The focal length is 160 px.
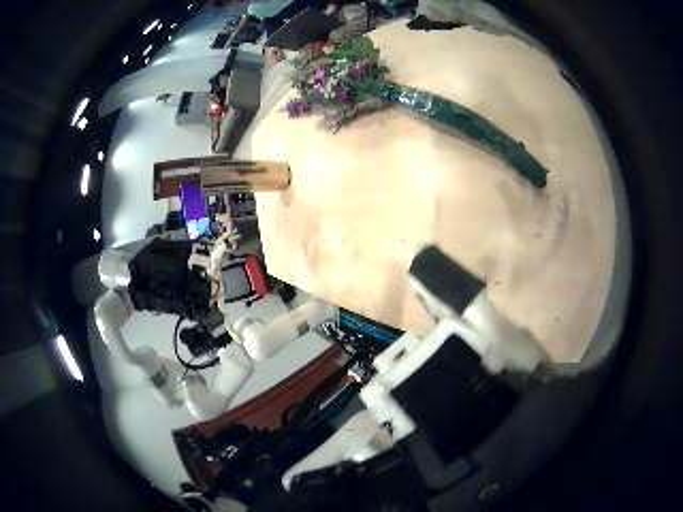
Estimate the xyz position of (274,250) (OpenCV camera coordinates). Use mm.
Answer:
(-292, -6, 718)

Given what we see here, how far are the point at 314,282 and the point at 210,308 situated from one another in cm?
35.7

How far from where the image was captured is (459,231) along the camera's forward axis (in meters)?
0.225

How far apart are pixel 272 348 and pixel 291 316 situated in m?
0.121

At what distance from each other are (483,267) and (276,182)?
568mm

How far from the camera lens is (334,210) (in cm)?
41.0

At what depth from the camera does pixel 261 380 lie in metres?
1.285

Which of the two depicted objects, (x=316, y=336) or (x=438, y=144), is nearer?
(x=438, y=144)

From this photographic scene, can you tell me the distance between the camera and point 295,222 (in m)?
0.544

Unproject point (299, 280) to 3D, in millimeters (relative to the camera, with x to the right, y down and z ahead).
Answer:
(-147, 112, 619)

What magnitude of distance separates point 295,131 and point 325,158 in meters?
0.186

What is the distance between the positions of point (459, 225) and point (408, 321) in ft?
0.761

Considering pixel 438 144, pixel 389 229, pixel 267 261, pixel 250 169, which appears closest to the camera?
pixel 438 144

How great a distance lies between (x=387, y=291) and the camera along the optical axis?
355 mm

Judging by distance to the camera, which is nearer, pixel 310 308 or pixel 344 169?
pixel 344 169

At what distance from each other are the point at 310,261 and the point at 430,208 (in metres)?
0.395

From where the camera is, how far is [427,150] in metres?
0.224

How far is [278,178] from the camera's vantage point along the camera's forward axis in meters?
0.469

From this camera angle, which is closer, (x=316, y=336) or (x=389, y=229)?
(x=389, y=229)

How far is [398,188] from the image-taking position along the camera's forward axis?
283 millimetres

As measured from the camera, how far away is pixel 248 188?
0.425 m

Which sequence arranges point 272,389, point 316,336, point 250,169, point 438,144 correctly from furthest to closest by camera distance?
point 316,336 > point 272,389 > point 250,169 > point 438,144

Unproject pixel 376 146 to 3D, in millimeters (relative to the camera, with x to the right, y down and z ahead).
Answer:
(80, -215, 286)
